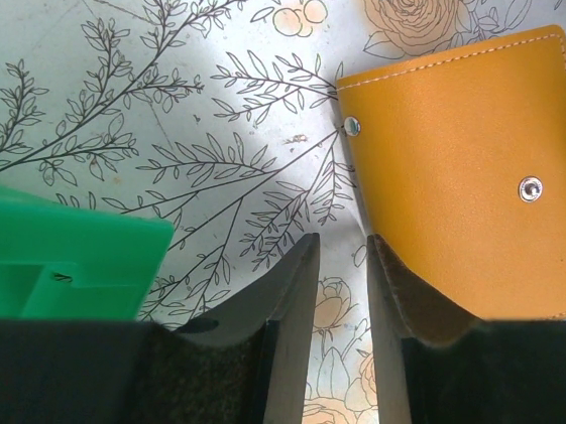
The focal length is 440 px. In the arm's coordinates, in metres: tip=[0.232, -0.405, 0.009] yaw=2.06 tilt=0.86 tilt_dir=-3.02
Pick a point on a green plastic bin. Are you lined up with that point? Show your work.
Green plastic bin: at (27, 257)
Spot straight below the gripper: (336, 237)
Gap right in the picture ≈ -0.078 m
Gap up in the picture ≈ 0.013 m, ignoring height (the point only appears below the landing spot because of the viewpoint)
Picture right, in the arm's axes = (cos(yaw), sin(yaw)) = (cos(2.06), sin(2.06)) = (-0.470, 0.883)
Picture up, in the arm's axes = (-sin(yaw), cos(yaw)) = (-0.883, -0.470)
Move = gap right * picture right + gap up * picture up = -0.078 * (-0.470, 0.883) + 0.013 * (-0.883, -0.470) = (0.025, -0.075) m
Goal = tip + move = (0.232, -0.405) + (0.025, -0.075) = (0.257, -0.480) m
Distance to move = sqrt(0.025^2 + (-0.075)^2) = 0.079 m
Lined up (within 0.02 m)? 0.079 >= 0.02, so no
